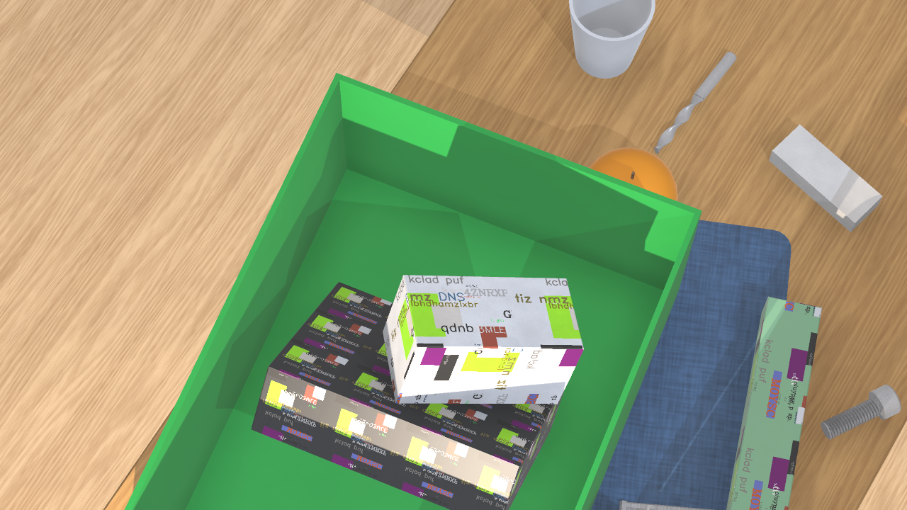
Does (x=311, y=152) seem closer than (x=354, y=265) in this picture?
Yes

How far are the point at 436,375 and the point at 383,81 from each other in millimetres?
1250

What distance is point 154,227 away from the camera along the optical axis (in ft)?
8.93

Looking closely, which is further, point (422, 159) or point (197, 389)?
point (422, 159)

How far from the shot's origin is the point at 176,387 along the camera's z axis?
8.672 ft

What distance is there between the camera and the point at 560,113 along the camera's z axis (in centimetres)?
186.2

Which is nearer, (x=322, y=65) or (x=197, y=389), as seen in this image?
(x=197, y=389)

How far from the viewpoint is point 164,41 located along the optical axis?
2819 millimetres

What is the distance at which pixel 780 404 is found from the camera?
172.4cm

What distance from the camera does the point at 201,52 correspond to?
9.232 ft

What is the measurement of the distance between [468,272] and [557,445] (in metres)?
0.17

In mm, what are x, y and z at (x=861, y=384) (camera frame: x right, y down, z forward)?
(331, 105, 1773)

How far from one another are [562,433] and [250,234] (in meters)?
1.04

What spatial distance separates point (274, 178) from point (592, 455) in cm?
108.9

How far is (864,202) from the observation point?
5.945 ft

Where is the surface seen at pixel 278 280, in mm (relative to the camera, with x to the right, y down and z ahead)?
(-139, 21, 1742)

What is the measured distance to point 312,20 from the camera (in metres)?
2.83
